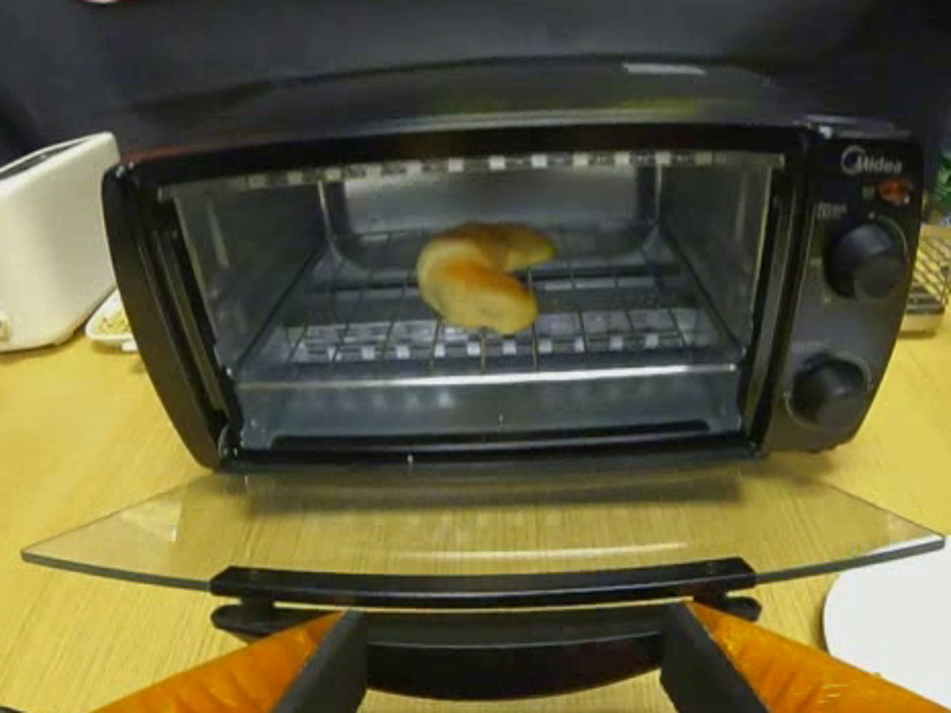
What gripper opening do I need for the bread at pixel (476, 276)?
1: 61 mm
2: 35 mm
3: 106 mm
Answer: 1
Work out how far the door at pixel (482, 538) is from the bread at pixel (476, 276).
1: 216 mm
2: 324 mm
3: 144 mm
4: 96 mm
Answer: 3
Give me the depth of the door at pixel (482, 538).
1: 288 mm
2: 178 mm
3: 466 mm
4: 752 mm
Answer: 1
